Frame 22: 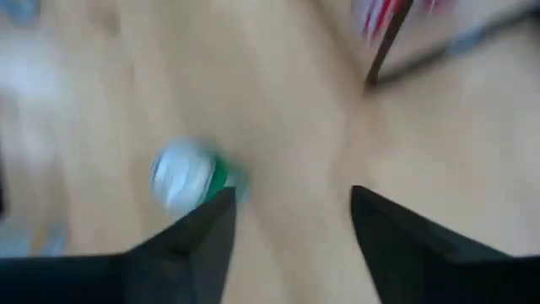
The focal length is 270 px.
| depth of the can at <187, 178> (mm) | 221 |
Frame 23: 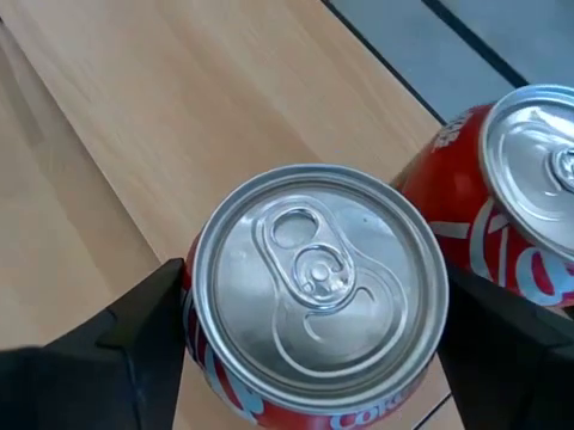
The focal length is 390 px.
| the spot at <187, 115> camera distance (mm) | 235 |
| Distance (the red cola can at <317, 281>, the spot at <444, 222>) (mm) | 54 |
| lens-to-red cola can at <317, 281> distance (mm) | 85 |
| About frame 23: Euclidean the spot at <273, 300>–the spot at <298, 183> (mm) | 30 |
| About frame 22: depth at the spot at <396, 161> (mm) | 310 |
